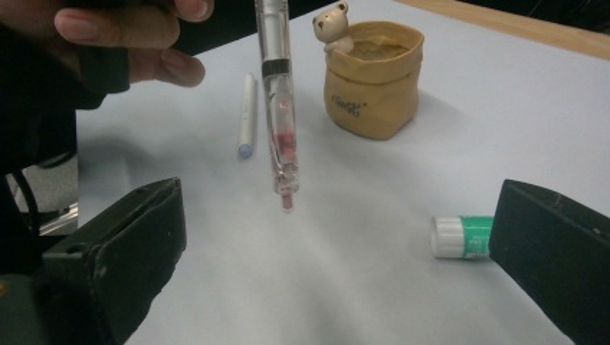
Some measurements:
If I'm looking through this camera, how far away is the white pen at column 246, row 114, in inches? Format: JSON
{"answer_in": 12.8}
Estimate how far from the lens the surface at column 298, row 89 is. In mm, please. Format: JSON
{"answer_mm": 362}
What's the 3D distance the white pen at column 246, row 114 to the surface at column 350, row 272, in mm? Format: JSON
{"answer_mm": 199}
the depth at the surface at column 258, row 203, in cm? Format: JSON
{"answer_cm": 24.9}
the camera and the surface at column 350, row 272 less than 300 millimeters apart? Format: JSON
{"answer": true}
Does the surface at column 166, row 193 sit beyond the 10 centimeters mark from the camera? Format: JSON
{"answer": false}
